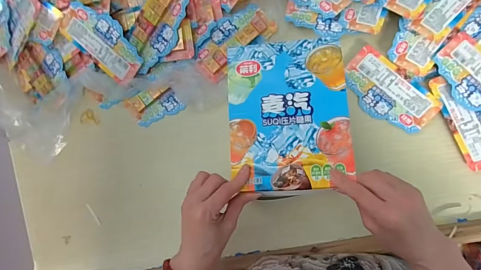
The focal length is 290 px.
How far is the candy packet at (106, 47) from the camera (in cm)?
48.3
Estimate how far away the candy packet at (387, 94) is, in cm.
45.0
